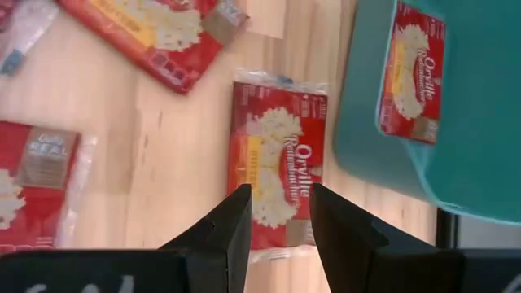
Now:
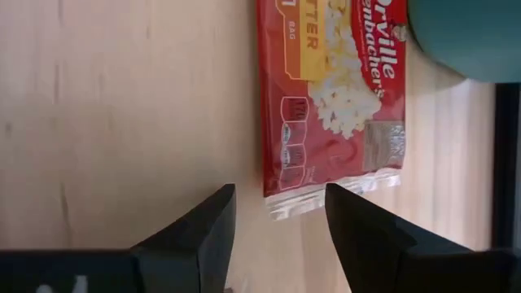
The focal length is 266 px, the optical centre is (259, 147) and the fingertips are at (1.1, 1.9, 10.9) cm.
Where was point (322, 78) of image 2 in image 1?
[257, 200]
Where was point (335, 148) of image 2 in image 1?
[267, 233]
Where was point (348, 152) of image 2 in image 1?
[275, 235]
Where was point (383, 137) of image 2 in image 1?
[300, 228]
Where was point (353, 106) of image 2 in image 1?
[277, 212]
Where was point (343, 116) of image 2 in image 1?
[270, 218]
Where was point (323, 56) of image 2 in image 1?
[258, 191]
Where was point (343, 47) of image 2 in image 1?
[271, 185]
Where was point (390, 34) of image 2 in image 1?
[308, 172]
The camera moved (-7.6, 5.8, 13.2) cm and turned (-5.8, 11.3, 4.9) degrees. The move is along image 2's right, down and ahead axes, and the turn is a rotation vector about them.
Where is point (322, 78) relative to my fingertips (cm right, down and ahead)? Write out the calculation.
In image 1: (257, 200)
Lens distortion: small
Without the rotation = (257, 200) rotated by (5.8, -11.3, -4.9) degrees = (208, 175)
Shift in x = 208 − 322 = -114 px
Pixels from centre = 208 − 259 = -51 px
Depth = (focal length × move right − pixels from centre × move ahead) / shift = (266 × (-7.6) − (-51) × 13.2) / (-114) = (-2021.6 − (-673.2)) / (-114) = -1348.4 / (-114) = 11.8 cm
Right of the camera = (x − centre x) × depth / focal length = (322 − 259) × 11.8 / 266 = 2.8 cm
Down from the camera = (y − centre y) × depth / focal length = (78 − 147) × 11.8 / 266 = -3.1 cm
From the fingertips = (right, down, depth) − fingertips = (2.8, -3.1, 11.8) − (1.1, 1.9, 10.9) = (1.7, -5.0, 0.9) cm
Between the fingers? no
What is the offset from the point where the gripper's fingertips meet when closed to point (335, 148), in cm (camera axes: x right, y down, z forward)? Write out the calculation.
In image 1: (267, 233)
Lens distortion: small
Without the rotation = (267, 233) rotated by (5.8, -11.3, -4.9) degrees = (221, 206)
Shift in x = 221 − 335 = -114 px
Pixels from centre = 221 − 259 = -38 px
Depth = (focal length × move right − pixels from centre × move ahead) / shift = (266 × (-7.6) − (-38) × 13.2) / (-114) = (-2021.6 − (-501.6)) / (-114) = -1520 / (-114) = 13.3 cm
Right of the camera = (x − centre x) × depth / focal length = (335 − 259) × 13.3 / 266 = 3.8 cm
Down from the camera = (y − centre y) × depth / focal length = (148 − 147) × 13.3 / 266 = 0.1 cm
From the fingertips = (right, down, depth) − fingertips = (3.8, 0.1, 13.3) − (1.1, 1.9, 10.9) = (2.7, -1.8, 2.4) cm
Between the fingers? no
